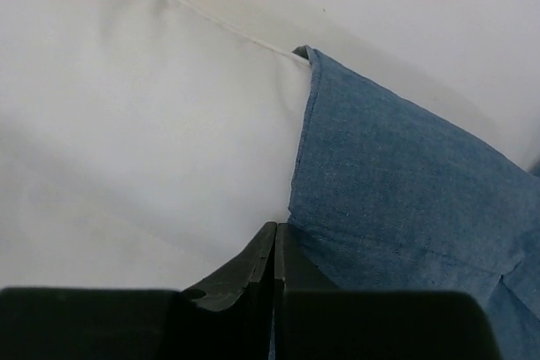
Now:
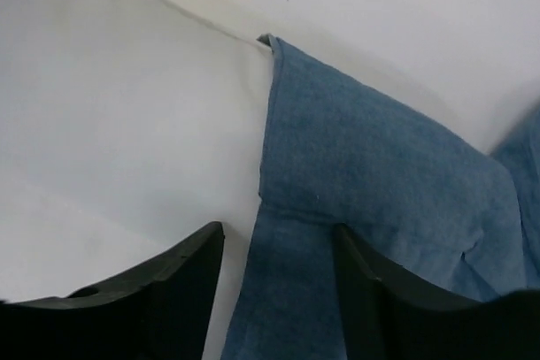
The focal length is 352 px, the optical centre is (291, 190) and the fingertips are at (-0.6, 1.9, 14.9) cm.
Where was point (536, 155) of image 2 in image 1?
out of view
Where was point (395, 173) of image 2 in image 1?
[430, 192]
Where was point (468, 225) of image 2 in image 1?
[508, 246]
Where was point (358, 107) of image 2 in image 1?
[395, 122]
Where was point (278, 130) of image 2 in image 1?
[312, 145]
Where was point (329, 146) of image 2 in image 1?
[363, 162]
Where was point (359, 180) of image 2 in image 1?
[392, 198]
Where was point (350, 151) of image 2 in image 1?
[384, 168]
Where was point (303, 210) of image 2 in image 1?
[331, 228]
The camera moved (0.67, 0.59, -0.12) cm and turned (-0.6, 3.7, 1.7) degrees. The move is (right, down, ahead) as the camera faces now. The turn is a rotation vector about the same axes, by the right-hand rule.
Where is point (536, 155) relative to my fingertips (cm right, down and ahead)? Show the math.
In image 1: out of view, so can't triangulate
Depth by eye ~ 26.3 cm
Right of the camera ~ 18.6 cm
Down from the camera ~ -2.7 cm
Offset = (right, down, depth) - fingertips = (18.6, -2.7, 26.3) - (-0.6, 1.9, 14.9) = (19.2, -4.6, 11.4) cm
Would closing now pinch that exact spot? no
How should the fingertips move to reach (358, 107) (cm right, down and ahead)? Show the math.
In image 1: (395, 122)
Lens distortion: too large to triangulate
Depth by eye ~ 16.2 cm
Right of the camera = (x - centre x) * depth / focal length = (358 - 291) * 16.2 / 352 = 3.1 cm
Down from the camera = (y - centre y) * depth / focal length = (107 - 190) * 16.2 / 352 = -3.8 cm
Offset = (right, down, depth) - fingertips = (3.1, -3.8, 16.2) - (-0.6, 1.9, 14.9) = (3.7, -5.7, 1.3) cm
Would closing now pinch that exact spot? no
